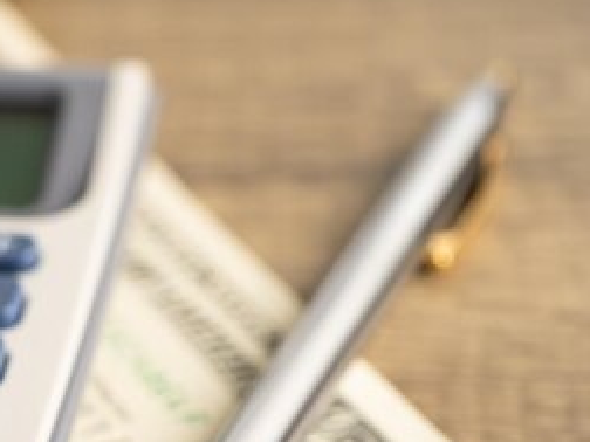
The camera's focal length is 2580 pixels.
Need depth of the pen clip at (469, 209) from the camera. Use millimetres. That's 437 millimetres.
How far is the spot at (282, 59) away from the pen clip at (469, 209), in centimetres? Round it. Roughly 7 centimetres in a straight line.
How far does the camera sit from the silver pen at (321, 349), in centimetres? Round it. Approximately 39 centimetres.
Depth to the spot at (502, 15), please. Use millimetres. The spot at (502, 15) sits about 509 millimetres away.
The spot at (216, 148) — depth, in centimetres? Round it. Close to 47 centimetres.
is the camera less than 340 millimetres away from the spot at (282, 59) No.
